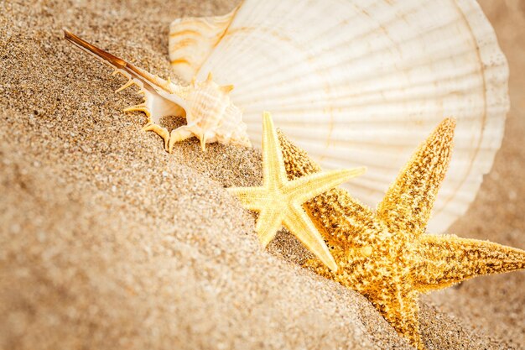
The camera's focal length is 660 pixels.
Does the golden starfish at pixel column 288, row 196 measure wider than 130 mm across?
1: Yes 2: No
2
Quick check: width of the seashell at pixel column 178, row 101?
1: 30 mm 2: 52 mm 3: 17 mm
1
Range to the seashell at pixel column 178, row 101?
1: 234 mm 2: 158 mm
1
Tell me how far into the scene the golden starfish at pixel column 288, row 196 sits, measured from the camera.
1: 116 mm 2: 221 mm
2
